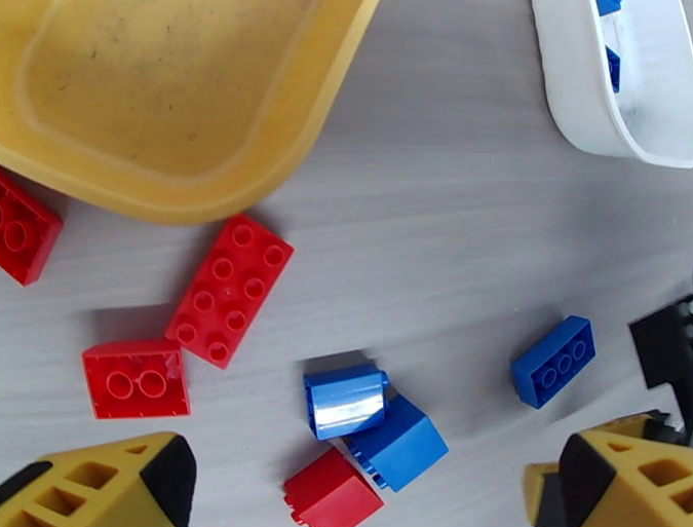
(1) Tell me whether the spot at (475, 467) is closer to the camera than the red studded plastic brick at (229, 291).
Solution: no
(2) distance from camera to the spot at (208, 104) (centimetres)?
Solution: 18.2
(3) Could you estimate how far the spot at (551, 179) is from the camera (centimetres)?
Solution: 26.4
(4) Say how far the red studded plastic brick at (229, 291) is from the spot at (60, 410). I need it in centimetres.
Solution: 11.6
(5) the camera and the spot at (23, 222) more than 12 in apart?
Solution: no
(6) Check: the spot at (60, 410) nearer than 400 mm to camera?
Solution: yes
